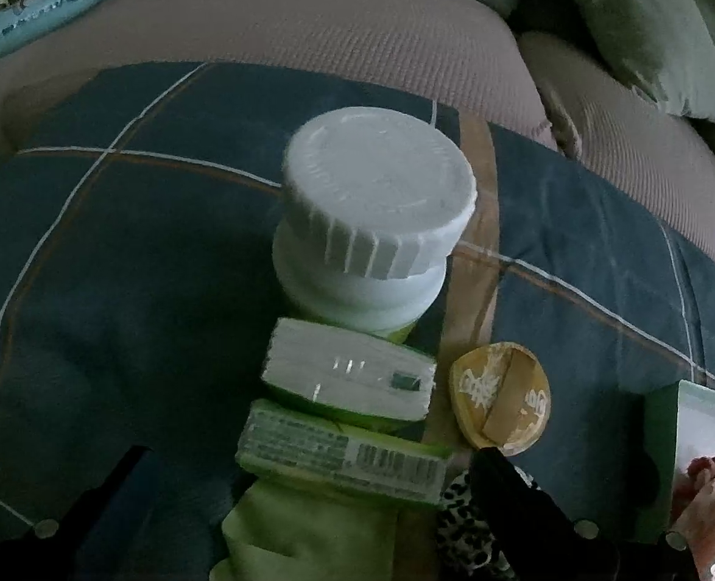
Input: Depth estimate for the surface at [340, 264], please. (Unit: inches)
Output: Roughly 3.5 inches
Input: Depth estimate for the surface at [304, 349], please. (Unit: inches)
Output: Roughly 3.9 inches
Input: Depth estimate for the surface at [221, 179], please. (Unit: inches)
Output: Roughly 7.5 inches
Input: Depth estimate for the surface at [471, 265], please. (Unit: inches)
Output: Roughly 7.4 inches
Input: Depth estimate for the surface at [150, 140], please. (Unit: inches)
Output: Roughly 7.9 inches
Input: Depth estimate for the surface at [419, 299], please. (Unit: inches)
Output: Roughly 4.4 inches
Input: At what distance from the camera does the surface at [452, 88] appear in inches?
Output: Roughly 12.1 inches
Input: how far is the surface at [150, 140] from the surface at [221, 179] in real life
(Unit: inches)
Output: Roughly 2.7 inches
